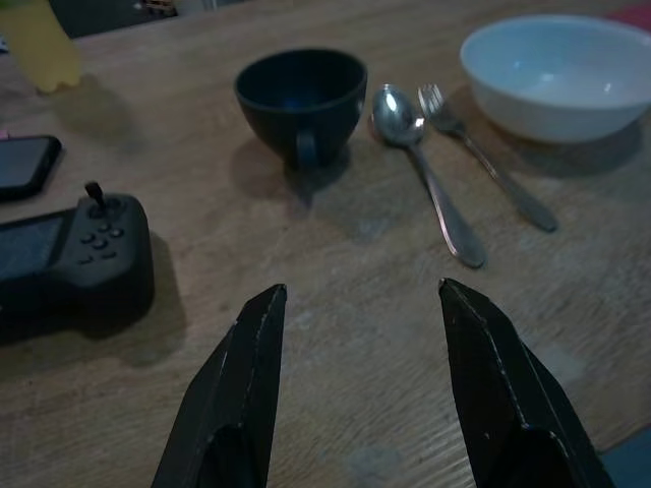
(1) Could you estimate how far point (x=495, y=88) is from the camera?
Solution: From where the picture was taken, point (x=495, y=88) is about 30.0 centimeters away.
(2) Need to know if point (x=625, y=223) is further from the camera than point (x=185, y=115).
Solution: no
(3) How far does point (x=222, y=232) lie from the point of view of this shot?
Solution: The distance between the lens and point (x=222, y=232) is 28.8 centimeters.
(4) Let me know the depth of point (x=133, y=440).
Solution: The distance from the camera to point (x=133, y=440) is 20.0 centimeters.
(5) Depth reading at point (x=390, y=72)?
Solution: The estimated depth of point (x=390, y=72) from the camera is 41.8 centimeters.
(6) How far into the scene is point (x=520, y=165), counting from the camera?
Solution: The camera is separated from point (x=520, y=165) by 31.3 centimeters.
